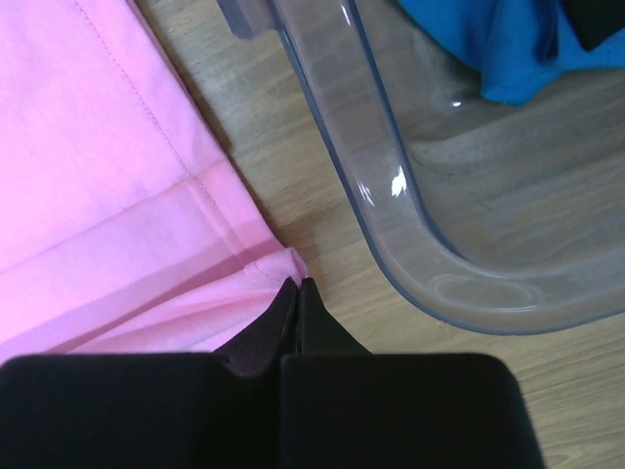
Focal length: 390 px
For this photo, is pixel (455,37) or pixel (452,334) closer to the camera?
pixel (455,37)

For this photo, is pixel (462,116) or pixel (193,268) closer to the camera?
pixel (462,116)

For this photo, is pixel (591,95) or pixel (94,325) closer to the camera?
pixel (591,95)

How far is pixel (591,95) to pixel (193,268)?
19.1 centimeters

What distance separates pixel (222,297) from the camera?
18.8 centimeters

